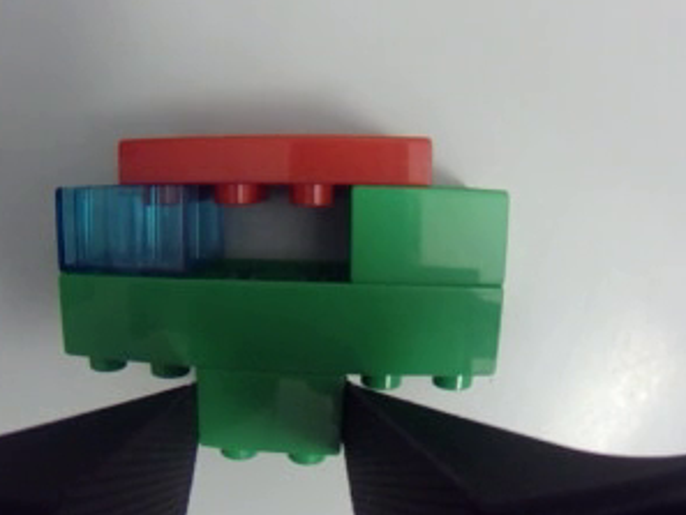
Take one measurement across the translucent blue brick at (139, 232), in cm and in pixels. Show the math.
Actual size ~ 1.7 cm
Edges: (139, 185), (139, 271)
Size in the image = 271 - 185 = 86 px
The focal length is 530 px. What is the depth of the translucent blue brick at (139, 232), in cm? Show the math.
Depth = focal length * actual size / size in the image = 530 * 1.7 / 86 = 10.5 cm
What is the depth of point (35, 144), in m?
0.15
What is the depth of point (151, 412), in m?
0.08
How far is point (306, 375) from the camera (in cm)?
10.0
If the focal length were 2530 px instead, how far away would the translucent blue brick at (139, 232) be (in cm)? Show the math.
Depth = focal length * actual size / size in the image = 2530 * 1.7 / 86 = 50.0 cm
